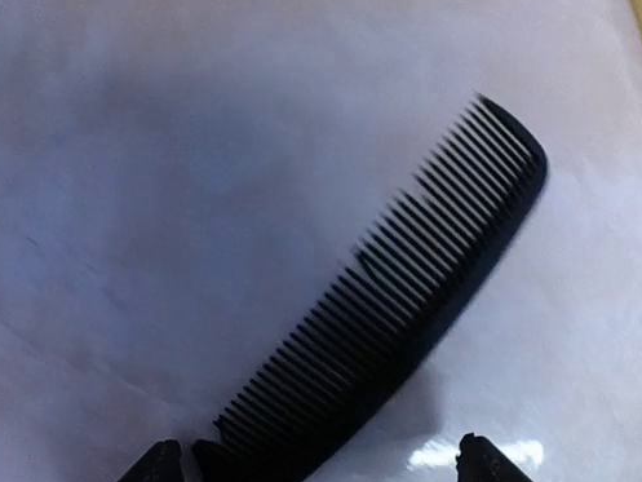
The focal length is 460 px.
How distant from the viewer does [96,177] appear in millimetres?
88

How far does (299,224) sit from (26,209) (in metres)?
0.061

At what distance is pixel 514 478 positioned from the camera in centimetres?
7.1

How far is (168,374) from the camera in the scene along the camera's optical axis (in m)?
0.094

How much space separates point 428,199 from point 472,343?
3.6cm

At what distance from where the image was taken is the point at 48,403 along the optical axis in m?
0.090

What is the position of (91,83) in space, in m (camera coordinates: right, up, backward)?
(-0.049, 0.034, -0.086)

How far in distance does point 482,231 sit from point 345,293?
3.5cm

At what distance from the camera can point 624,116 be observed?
4.14 inches

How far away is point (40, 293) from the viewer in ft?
0.289

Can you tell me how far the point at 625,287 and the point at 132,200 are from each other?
13.0cm

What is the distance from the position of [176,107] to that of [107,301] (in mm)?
44

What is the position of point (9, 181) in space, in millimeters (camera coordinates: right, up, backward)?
(-69, 13, -85)

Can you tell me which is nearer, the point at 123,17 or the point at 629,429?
the point at 123,17

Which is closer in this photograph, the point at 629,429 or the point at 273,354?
the point at 273,354

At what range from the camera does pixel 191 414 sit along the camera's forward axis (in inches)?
3.76

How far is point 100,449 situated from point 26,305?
3.8cm

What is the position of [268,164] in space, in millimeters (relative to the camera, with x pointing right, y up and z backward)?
(-11, 16, -93)

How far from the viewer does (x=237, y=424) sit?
9.7cm

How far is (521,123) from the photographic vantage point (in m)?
0.100
